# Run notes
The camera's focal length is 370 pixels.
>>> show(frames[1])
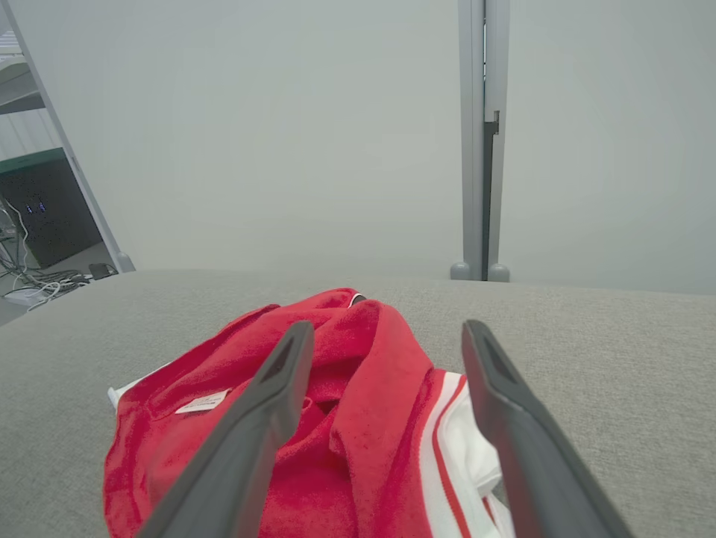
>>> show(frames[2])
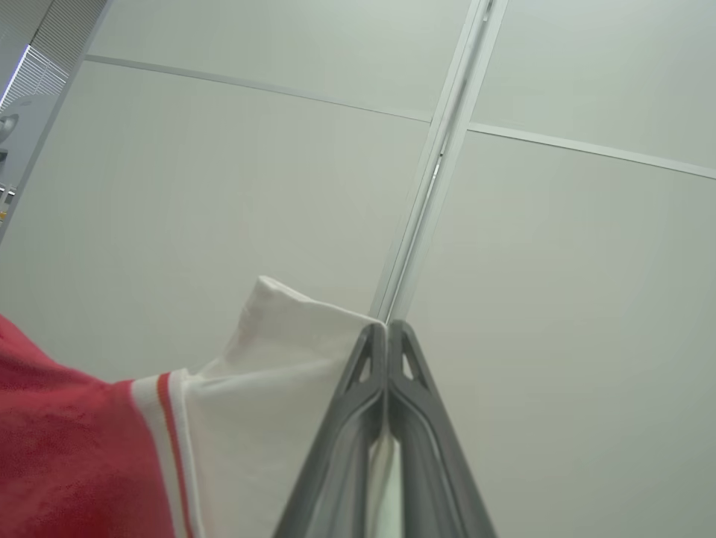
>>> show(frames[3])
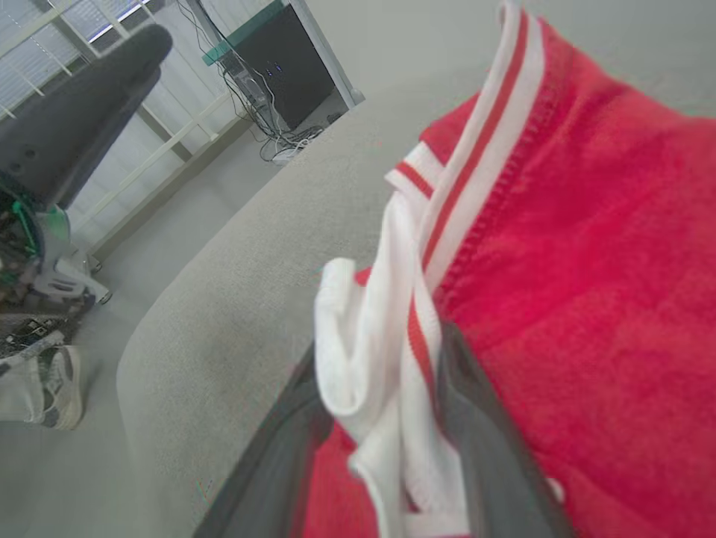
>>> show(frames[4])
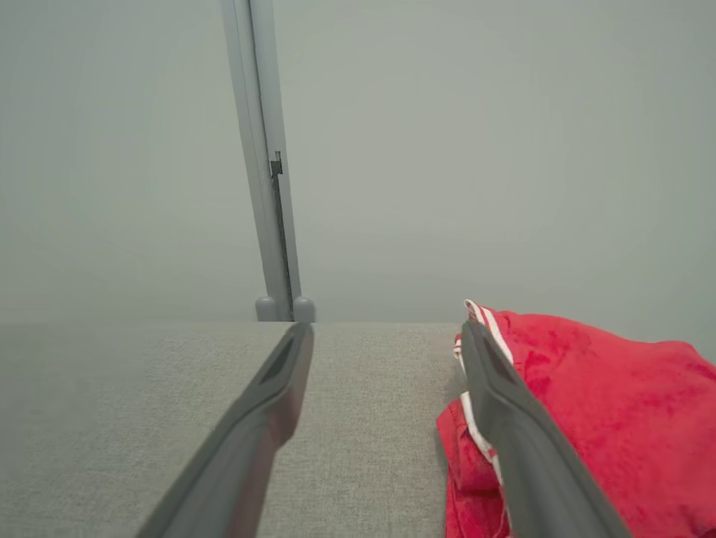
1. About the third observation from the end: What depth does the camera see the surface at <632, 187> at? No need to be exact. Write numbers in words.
sixty-nine centimetres
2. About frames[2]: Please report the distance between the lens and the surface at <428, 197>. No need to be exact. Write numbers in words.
seventy-seven centimetres
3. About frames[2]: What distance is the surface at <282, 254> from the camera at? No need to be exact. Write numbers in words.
eighty centimetres
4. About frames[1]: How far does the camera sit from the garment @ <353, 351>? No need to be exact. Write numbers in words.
eighteen centimetres
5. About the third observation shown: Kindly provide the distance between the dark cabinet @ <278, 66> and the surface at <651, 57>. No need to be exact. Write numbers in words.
one hundred ninety centimetres
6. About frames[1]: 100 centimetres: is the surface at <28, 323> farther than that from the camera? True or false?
false
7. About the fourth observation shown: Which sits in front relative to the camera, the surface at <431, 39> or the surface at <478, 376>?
the surface at <478, 376>
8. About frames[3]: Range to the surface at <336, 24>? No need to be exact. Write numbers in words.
ninety-two centimetres
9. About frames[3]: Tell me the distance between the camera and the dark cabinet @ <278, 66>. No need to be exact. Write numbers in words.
one hundred eighty-three centimetres
